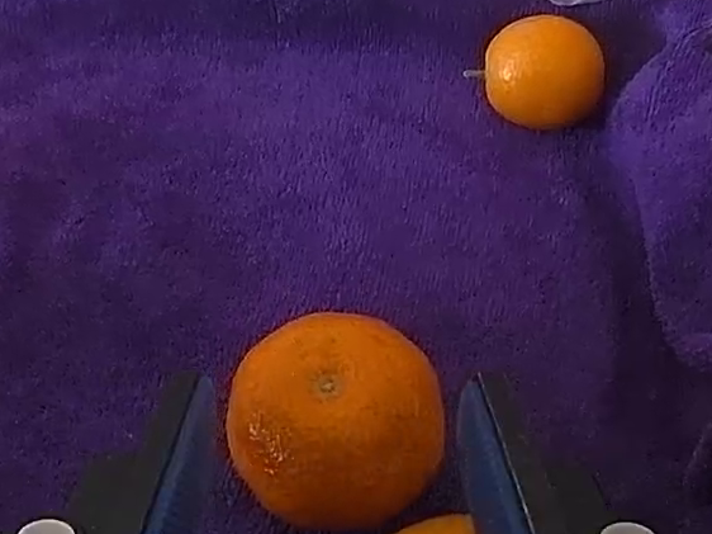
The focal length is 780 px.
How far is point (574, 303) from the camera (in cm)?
17.6
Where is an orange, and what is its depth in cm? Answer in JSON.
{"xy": [332, 428], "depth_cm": 13.1}
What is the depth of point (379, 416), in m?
0.13
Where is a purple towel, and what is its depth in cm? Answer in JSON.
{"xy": [134, 164], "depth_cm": 22.0}
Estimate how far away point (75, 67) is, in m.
0.26
